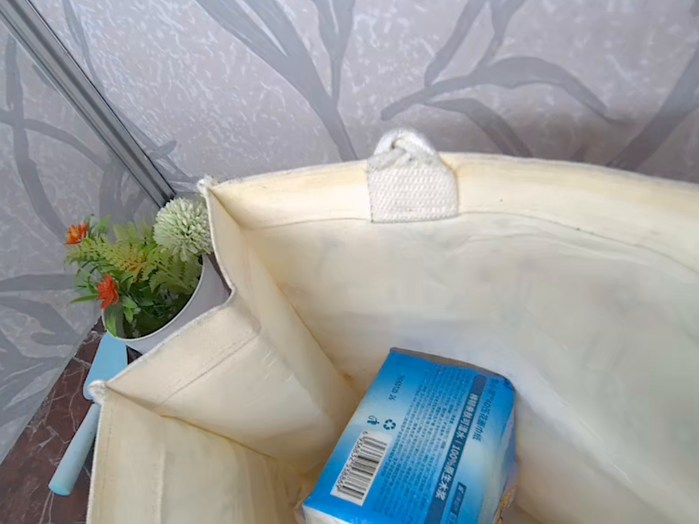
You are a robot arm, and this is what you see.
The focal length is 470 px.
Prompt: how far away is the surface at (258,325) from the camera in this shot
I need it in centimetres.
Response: It's 21.0 cm away.

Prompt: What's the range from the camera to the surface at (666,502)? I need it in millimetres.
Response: 231 mm, roughly.

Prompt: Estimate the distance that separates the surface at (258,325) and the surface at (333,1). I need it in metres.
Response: Roughly 0.329 m in a straight line.

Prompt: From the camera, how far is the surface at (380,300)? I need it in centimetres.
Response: It's roughly 29.3 cm from the lens.

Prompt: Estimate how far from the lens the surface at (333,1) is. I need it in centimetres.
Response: Roughly 43.6 cm.

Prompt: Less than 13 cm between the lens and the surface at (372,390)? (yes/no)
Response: no

